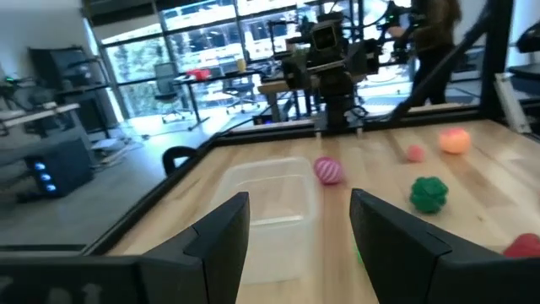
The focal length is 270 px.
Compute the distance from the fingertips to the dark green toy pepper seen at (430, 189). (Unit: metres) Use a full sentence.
Measured from the fingertips, the dark green toy pepper seen at (430, 189) is 0.33m away.

